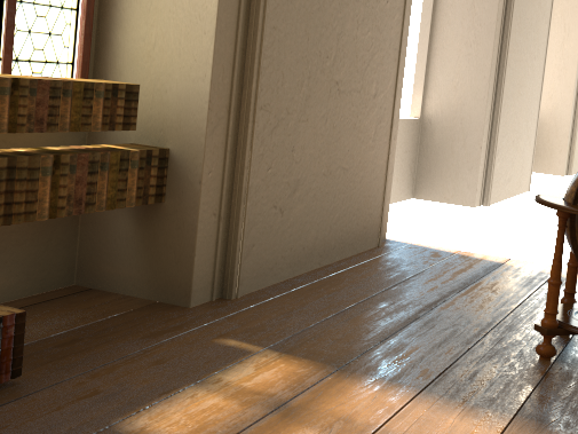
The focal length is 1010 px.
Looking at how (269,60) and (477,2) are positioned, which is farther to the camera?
(477,2)

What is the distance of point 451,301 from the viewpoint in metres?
7.73

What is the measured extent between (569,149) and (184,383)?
17452mm

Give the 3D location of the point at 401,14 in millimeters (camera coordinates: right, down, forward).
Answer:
(1069, -1934, 9568)

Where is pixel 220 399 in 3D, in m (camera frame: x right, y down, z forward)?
(-0.33, 0.89, 5.04)

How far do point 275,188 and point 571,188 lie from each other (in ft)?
7.32

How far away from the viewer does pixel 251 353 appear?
19.3 ft

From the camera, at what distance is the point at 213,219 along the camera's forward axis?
6908 mm

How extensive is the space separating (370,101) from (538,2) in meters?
7.54

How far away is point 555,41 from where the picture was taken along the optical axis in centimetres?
2089

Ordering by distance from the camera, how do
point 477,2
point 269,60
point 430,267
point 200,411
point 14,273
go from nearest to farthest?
point 200,411
point 14,273
point 269,60
point 430,267
point 477,2

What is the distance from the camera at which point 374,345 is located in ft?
20.6

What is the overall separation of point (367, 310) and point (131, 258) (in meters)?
1.68

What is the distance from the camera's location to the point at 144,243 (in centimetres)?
690

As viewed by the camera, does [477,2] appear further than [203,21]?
Yes

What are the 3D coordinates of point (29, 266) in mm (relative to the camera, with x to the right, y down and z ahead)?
(-1657, 311, 6669)

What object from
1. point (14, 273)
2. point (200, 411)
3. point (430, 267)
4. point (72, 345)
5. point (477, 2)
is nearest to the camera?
point (200, 411)

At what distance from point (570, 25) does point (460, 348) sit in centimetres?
1589

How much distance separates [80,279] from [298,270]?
1829 millimetres

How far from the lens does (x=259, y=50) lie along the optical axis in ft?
22.8

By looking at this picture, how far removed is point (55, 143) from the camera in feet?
22.0

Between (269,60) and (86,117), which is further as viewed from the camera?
(269,60)

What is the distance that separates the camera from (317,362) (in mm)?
5803
